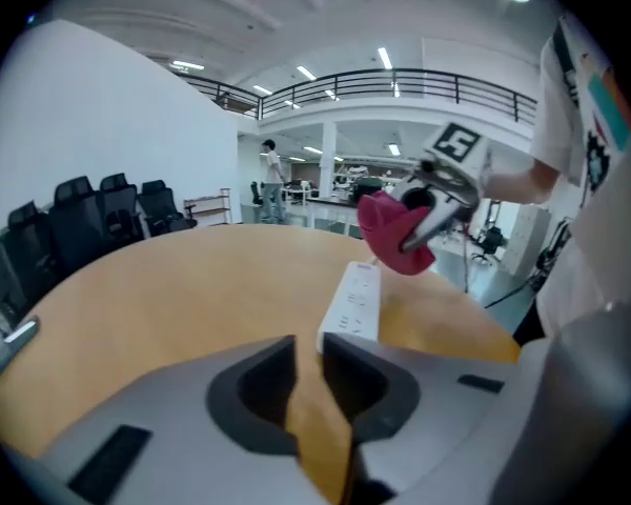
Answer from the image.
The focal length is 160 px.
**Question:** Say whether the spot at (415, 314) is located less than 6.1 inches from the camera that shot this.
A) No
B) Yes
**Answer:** A

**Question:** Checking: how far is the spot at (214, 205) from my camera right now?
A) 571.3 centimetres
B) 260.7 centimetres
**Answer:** B

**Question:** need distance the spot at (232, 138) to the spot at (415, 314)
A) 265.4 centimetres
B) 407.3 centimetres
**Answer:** B

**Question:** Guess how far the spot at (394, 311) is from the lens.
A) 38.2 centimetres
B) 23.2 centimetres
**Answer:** B

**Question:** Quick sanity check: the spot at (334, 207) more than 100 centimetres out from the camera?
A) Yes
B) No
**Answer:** A

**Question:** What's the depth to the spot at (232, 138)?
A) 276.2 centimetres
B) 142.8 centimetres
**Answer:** A

